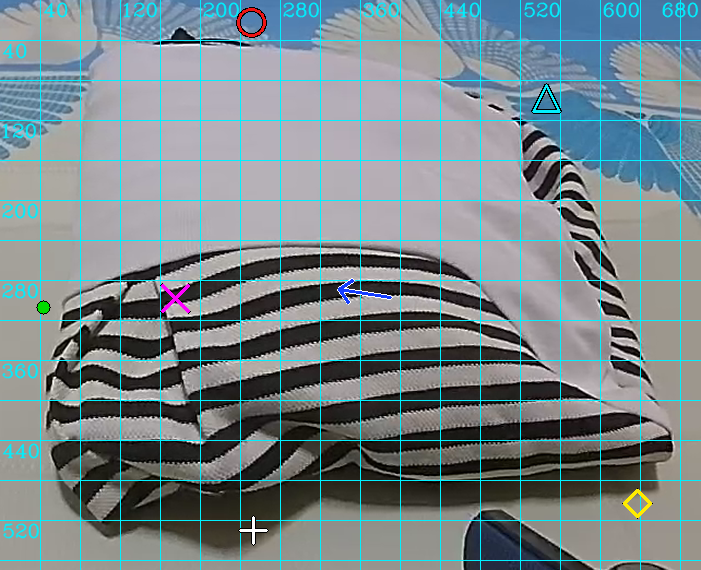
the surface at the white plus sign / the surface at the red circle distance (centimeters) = 47.9
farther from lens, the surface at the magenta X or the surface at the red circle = surface at the red circle
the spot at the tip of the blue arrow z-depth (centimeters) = 31.5
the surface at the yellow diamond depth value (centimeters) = 34.6
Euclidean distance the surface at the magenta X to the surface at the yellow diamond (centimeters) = 22.3
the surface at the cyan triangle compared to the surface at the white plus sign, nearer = surface at the white plus sign
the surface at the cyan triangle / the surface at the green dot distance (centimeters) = 44.1
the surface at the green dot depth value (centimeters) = 37.1
